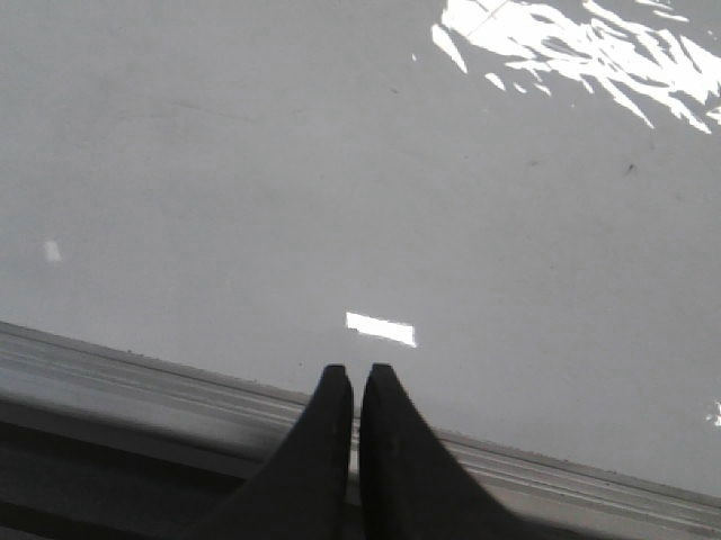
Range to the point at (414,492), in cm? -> 7.1
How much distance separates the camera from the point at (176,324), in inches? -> 6.4
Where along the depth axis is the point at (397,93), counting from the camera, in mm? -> 176
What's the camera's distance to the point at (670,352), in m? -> 0.174
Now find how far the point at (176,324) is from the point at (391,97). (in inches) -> 3.8
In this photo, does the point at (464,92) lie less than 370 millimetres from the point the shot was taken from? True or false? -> true
